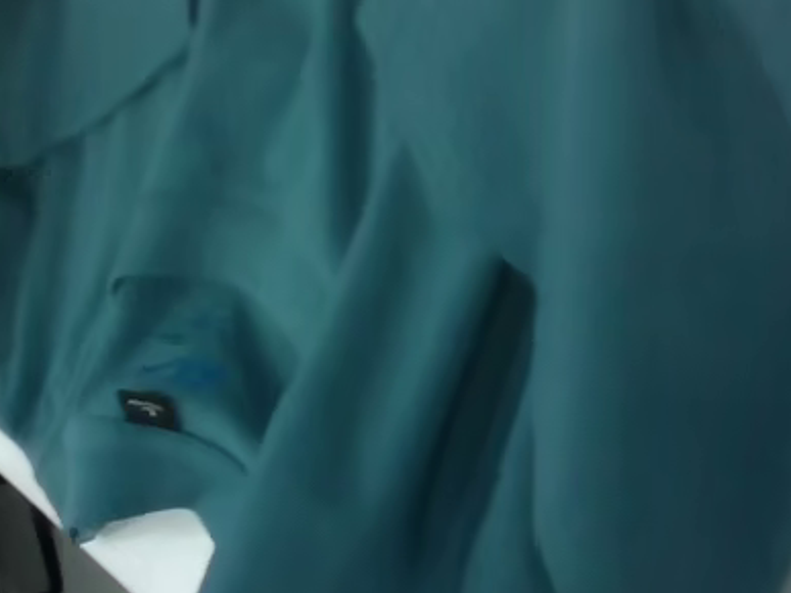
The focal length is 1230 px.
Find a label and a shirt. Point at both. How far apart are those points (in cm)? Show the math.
Label: at (148, 407), depth: about 35.3 cm
Shirt: at (603, 330), depth: about 21.6 cm
Offset in the image plane: about 9.8 cm
Depth offset = 35.3 - 21.6 = 13.7 cm
Total distance = sqrt(offset in the image plane^2 + depth offset^2) = sqrt(9.8^2 + 13.7^2) = 16.8 cm
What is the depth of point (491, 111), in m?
0.252
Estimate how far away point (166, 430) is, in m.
0.352
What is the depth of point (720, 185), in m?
0.216
